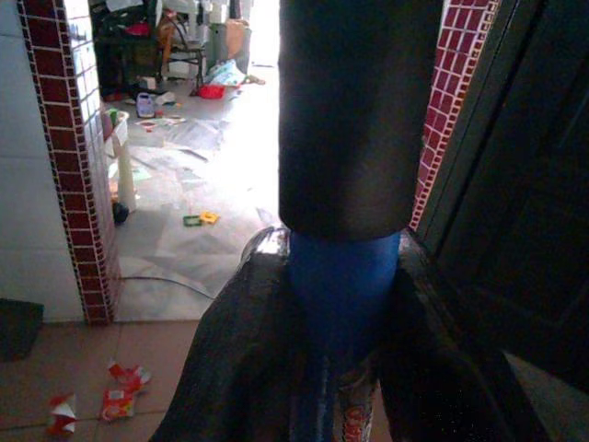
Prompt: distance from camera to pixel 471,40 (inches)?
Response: 36.7 in.

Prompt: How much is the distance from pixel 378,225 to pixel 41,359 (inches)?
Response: 46.0 in.

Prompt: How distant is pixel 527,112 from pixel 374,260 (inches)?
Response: 42.9 in.

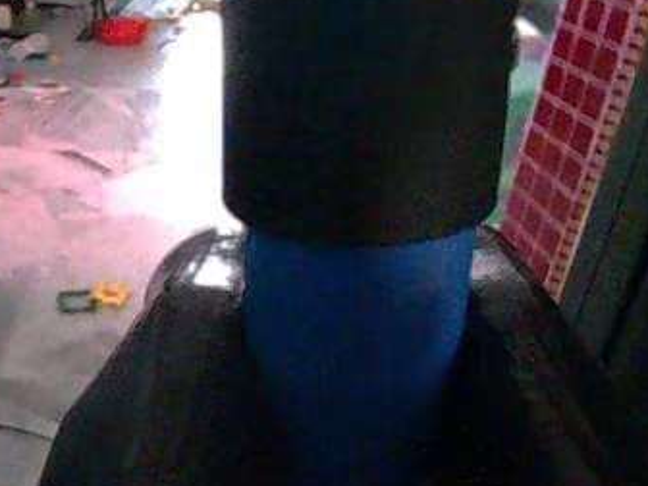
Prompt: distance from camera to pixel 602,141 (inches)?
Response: 42.4 in.

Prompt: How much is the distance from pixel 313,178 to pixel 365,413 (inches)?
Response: 0.9 in.

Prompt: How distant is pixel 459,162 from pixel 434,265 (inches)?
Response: 0.3 in.

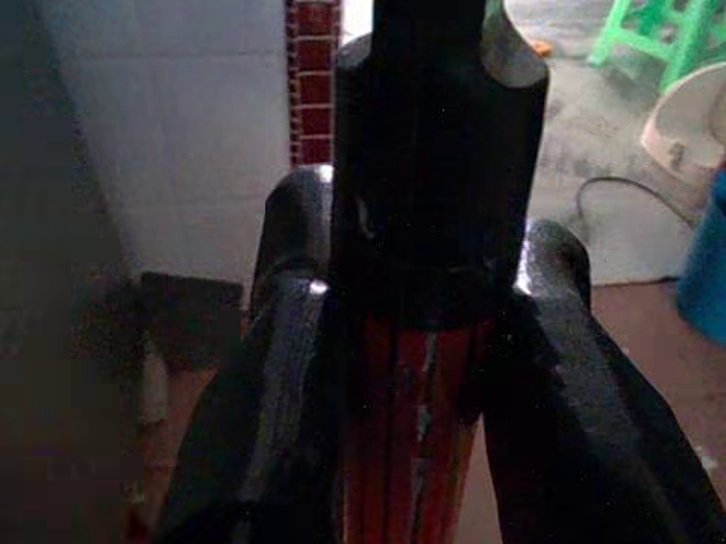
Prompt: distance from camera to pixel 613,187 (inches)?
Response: 58.0 in.

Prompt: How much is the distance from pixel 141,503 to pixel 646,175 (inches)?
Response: 52.2 in.

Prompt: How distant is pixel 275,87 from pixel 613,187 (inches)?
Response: 37.8 in.

